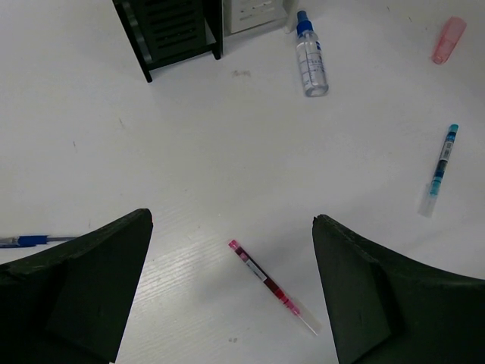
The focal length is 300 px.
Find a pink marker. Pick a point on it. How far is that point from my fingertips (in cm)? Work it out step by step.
Where the fingertips would meet: pixel (230, 218), depth ~ 14.9 cm
Pink marker: pixel (449, 39), depth ~ 43.8 cm
Ahead = object depth - fingertip depth = 43.8 - 14.9 = 28.9 cm
Right of the fingertips ~ 31.3 cm
Down from the fingertips ~ -23.2 cm
Straight-line distance = sqrt(ahead**2 + right**2 + down**2) = sqrt(28.9**2 + 31.3**2 + (-23.2)**2) = 48.5 cm
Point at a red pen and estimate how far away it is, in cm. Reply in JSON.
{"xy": [273, 287], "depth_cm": 34.1}
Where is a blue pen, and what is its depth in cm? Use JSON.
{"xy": [30, 241], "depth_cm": 33.7}
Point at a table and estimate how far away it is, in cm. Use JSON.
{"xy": [189, 152], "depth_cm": 38.1}
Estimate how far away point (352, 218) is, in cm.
37.1
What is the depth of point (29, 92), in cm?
38.9
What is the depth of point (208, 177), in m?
0.374
